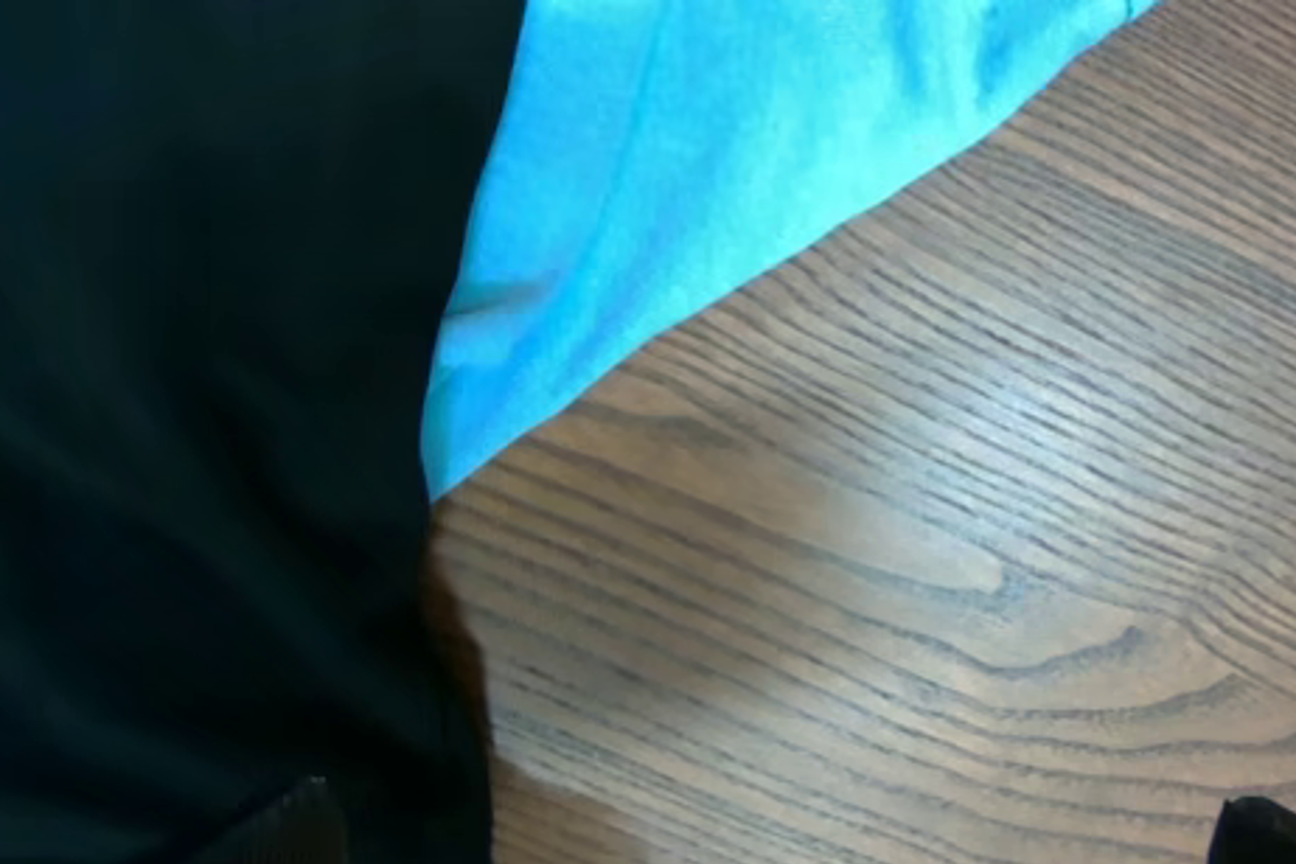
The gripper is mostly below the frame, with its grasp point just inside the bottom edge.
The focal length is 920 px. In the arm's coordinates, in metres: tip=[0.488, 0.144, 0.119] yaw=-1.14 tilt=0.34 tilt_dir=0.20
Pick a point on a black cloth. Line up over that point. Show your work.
Black cloth: at (180, 166)
Spot straight below the gripper: (734, 585)
Offset right in the image ≈ -0.113 m
Offset up in the image ≈ 0.090 m
Image right, in the arm's axes = (cos(yaw), sin(yaw)) = (cos(-1.14), sin(-1.14)) = (0.418, -0.909)
Image up, in the arm's axes = (-sin(yaw), cos(yaw)) = (0.909, 0.418)
Move = offset right × image right + offset up × image up = -0.113 × (0.418, -0.909) + 0.090 × (0.909, 0.418) = (0.035, 0.140) m
Target = tip + move = (0.488, 0.144) + (0.035, 0.140) = (0.523, 0.284) m
Distance to move = √(0.035² + 0.140²) = 0.144 m
Lined up to begin with (within 0.02 m)? 0.144 ≥ 0.02, so no
